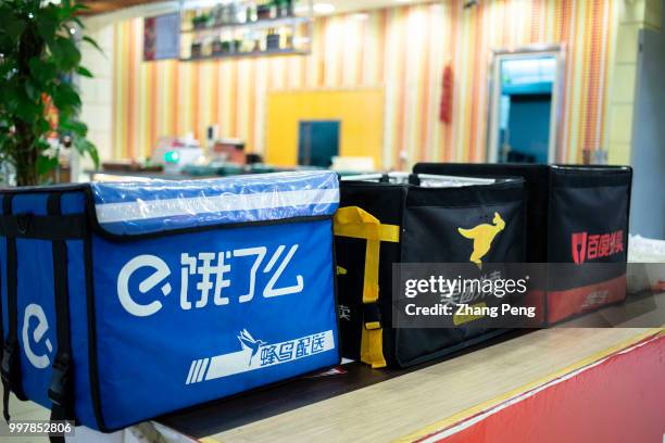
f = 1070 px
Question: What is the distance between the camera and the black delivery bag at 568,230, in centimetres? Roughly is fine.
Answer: 256 cm

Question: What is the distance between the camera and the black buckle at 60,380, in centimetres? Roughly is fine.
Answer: 182 cm

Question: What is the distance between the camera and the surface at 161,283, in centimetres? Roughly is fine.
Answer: 187 cm

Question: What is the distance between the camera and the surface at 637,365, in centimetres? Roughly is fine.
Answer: 254 cm

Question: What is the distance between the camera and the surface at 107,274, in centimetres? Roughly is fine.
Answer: 181 cm

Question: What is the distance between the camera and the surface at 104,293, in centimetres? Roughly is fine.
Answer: 181 cm

